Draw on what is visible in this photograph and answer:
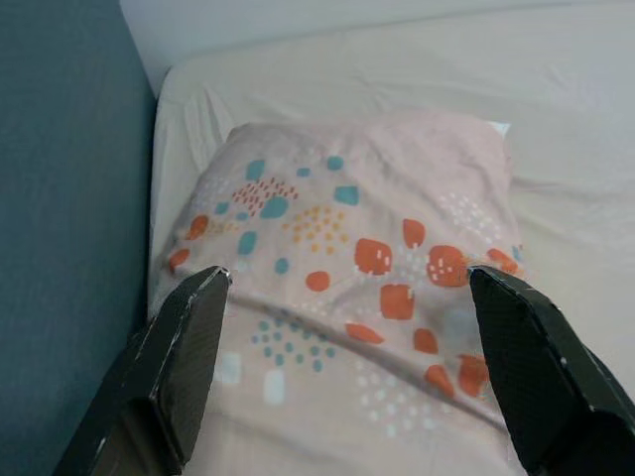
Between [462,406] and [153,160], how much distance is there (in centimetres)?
53.1

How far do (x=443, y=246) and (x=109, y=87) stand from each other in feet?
1.444

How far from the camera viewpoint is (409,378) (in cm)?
28.1

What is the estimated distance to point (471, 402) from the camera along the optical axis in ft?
0.908

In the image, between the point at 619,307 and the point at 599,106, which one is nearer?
the point at 619,307

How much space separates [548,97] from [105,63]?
646mm

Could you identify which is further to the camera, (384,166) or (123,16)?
(123,16)

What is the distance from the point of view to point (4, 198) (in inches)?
10.30

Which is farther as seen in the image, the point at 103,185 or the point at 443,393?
the point at 103,185

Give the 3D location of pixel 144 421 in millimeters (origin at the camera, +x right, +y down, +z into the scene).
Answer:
(-30, 31, 68)

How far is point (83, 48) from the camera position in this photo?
43.2 cm

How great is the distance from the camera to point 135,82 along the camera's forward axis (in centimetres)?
62.8

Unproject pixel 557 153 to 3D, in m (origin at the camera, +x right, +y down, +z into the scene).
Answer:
(0.327, -0.116, 0.565)

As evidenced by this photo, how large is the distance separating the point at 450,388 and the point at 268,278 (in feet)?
0.514

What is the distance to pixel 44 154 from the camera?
12.49 inches

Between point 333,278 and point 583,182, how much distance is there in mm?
407

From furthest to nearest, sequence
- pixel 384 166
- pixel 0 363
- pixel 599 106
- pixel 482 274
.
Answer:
pixel 599 106
pixel 384 166
pixel 0 363
pixel 482 274

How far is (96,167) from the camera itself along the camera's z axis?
1.363 feet

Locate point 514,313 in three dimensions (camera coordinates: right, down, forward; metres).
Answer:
(0.041, 0.017, 0.087)

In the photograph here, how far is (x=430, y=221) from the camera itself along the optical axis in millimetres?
359

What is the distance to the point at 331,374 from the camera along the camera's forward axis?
0.927 feet

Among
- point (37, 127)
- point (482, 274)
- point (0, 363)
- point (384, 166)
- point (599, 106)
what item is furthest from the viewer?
point (599, 106)

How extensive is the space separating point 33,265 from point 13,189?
0.173 ft
